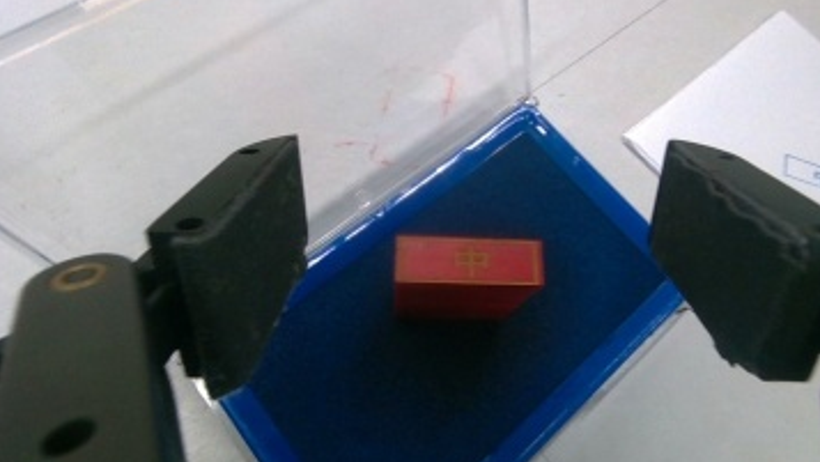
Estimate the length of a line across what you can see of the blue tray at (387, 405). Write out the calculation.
Real size: about 8.1 cm
Edge pixels: (345, 235), (546, 440)
Size in pixels = sqrt((546 - 345)^2 + (440 - 235)^2) = 287 px
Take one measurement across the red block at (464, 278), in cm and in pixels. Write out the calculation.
Real size: about 3.3 cm
Edge pixels: (396, 278), (543, 278)
Size in pixels = 543 - 396 = 147 px
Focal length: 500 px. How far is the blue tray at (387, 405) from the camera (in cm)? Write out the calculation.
Distance from the camera = focal length * real size / size in pixels = 500 * 8.1 / 287 = 14.1 cm
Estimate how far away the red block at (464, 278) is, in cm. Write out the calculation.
Distance from the camera = focal length * real size / size in pixels = 500 * 3.3 / 147 = 11.2 cm
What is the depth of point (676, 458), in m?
0.150
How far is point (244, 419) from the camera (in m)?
0.131
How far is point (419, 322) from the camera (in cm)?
14.5
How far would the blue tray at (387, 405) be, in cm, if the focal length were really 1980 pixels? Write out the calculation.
Distance from the camera = focal length * real size / size in pixels = 1980 * 8.1 / 287 = 55.9 cm
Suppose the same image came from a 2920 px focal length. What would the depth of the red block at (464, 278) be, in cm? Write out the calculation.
Distance from the camera = focal length * real size / size in pixels = 2920 * 3.3 / 147 = 65.6 cm
